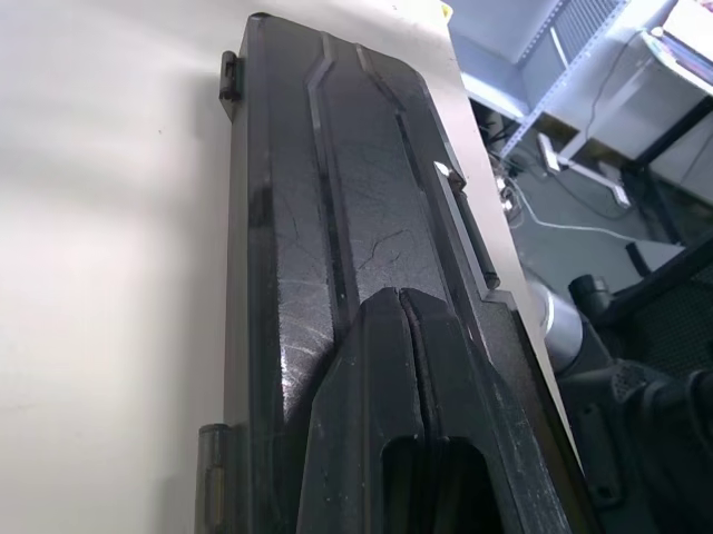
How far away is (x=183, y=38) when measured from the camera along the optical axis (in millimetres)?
178

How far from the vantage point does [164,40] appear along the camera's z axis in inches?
6.75

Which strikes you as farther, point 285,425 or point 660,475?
point 660,475

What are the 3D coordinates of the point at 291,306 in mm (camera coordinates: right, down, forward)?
(-14, 8, 96)

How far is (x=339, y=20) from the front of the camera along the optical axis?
9.91 inches

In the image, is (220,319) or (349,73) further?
(349,73)

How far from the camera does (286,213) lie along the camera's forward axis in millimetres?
112

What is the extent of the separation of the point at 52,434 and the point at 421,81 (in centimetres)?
18.6

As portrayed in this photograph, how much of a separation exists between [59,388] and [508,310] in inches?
4.56

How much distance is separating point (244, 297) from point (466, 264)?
0.068 meters

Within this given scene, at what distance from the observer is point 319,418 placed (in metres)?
0.063

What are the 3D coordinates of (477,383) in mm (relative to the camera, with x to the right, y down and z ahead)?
(18, 17, 64)

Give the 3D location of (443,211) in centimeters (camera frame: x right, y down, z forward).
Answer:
(2.9, -1.9, 14.4)

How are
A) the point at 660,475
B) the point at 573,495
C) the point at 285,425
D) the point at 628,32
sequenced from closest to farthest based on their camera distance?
the point at 285,425, the point at 573,495, the point at 660,475, the point at 628,32

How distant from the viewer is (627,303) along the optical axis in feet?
1.547

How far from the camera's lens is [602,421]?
0.258 m

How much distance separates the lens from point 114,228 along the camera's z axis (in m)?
0.119

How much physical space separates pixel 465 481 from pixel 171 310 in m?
0.085

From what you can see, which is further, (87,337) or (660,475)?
(660,475)

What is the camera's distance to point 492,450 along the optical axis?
0.057 metres

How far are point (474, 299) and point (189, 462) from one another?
83 mm

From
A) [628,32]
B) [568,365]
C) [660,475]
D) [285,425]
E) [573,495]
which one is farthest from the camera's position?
[628,32]

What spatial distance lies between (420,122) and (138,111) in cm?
10.2
